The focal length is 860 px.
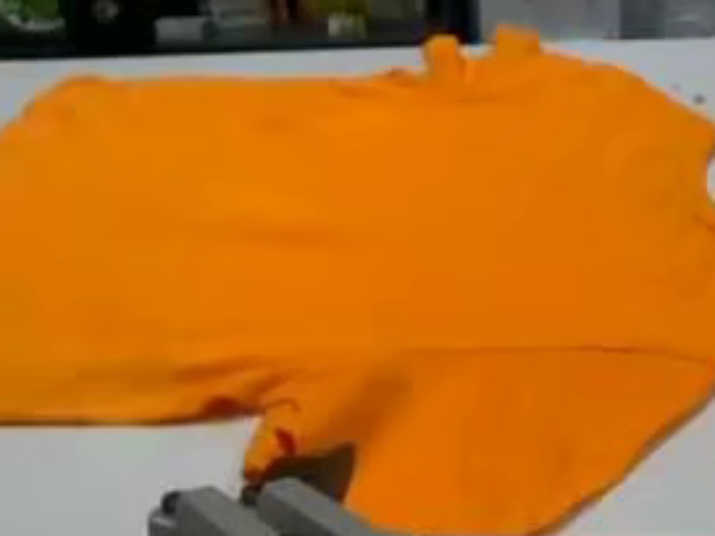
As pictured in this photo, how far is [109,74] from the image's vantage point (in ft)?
2.688

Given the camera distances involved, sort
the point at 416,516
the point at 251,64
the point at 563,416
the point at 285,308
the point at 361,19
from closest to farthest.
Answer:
the point at 416,516 < the point at 563,416 < the point at 285,308 < the point at 251,64 < the point at 361,19

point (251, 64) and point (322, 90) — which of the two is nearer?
point (322, 90)

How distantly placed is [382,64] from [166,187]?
255 millimetres

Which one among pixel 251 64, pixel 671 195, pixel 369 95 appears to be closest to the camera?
pixel 671 195

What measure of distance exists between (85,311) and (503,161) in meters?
0.265

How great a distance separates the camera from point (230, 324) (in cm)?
43.4

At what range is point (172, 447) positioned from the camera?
37.4 cm

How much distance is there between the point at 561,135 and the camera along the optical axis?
58.1 centimetres

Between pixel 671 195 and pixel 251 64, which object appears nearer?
pixel 671 195

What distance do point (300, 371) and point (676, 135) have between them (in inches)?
12.51

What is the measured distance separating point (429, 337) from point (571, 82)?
1.067 ft

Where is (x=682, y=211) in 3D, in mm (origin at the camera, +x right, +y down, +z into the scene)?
(187, -33, 473)

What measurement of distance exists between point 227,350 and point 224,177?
0.669 ft

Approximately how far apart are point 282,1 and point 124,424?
1.860m

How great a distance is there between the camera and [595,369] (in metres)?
0.372

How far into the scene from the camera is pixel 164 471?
363 mm

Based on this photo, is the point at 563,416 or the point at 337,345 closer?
the point at 563,416

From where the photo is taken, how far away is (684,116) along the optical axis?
57.3 cm

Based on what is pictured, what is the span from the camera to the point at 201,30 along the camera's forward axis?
2099mm

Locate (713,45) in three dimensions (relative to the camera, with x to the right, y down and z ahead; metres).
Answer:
(0.307, -0.193, 0.701)

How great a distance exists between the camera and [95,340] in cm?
44.2

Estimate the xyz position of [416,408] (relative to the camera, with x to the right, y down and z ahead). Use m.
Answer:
(0.026, 0.060, 0.369)
